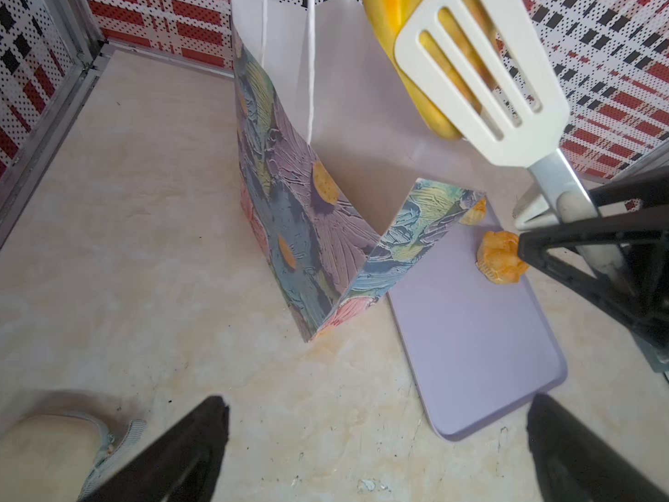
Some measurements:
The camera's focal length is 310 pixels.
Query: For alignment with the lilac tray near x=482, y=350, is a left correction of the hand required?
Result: no
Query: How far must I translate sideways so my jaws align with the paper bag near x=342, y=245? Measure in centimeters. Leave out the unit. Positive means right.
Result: -2.2
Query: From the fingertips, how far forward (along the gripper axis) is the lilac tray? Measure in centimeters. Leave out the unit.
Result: 28.5
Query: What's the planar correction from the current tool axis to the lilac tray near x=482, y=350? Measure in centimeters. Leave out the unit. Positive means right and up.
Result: [16.3, -26.6]
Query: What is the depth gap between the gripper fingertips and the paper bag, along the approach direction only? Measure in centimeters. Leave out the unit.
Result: 12.2
